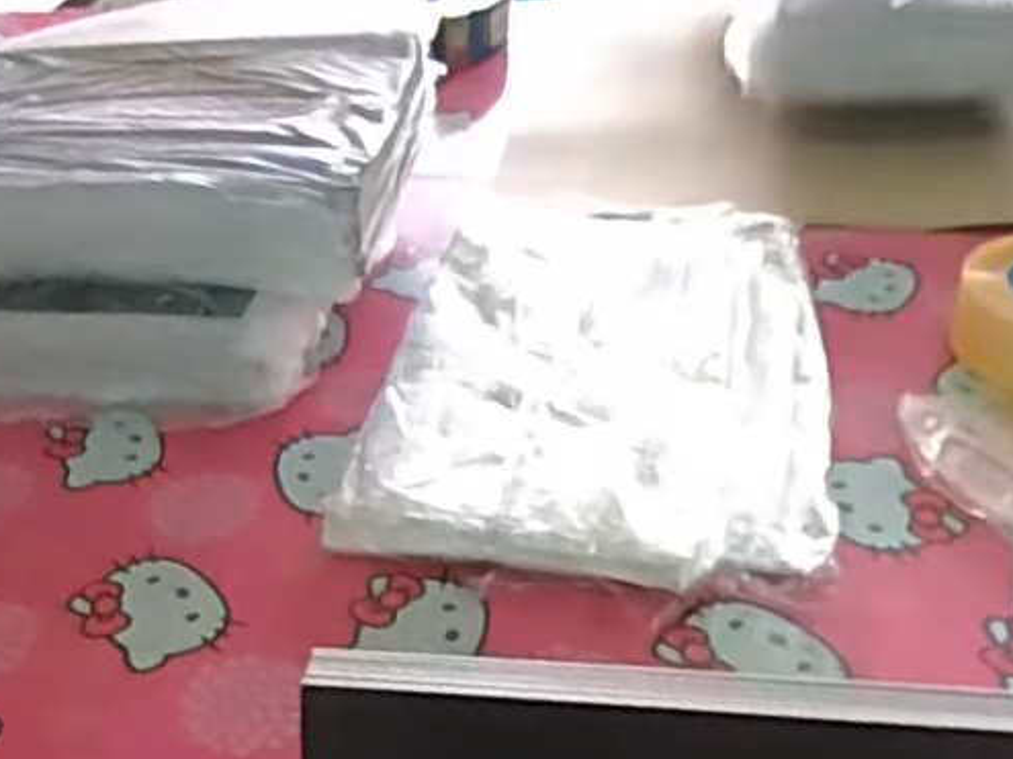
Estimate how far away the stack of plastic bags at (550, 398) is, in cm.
78.1
